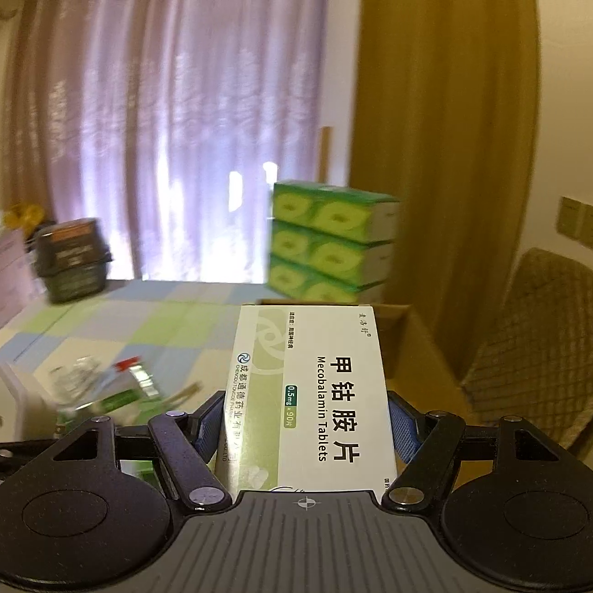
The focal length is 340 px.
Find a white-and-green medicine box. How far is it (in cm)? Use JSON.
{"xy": [305, 406], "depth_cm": 12.2}
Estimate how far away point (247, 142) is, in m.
1.39
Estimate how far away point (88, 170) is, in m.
1.32
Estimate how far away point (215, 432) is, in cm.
10.8
